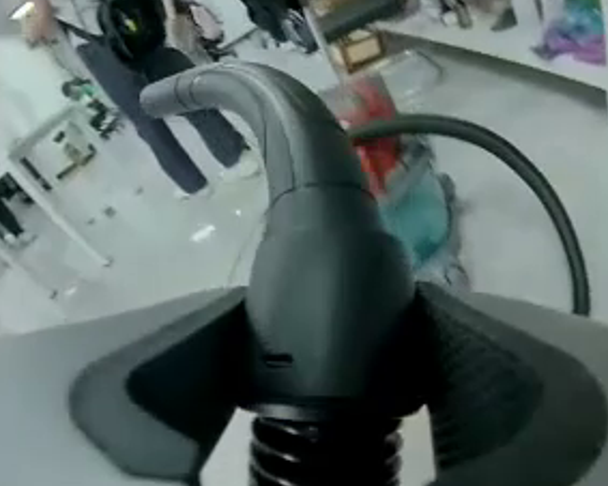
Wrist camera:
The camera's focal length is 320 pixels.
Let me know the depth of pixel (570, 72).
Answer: 0.70 m.
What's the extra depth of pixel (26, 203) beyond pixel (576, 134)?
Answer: 3.74 m.
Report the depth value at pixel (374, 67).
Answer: 1.73 m.
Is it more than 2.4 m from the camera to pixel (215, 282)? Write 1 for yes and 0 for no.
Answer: 0
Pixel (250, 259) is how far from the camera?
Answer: 1.19 m.
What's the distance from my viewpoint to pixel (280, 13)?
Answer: 2.72 m.
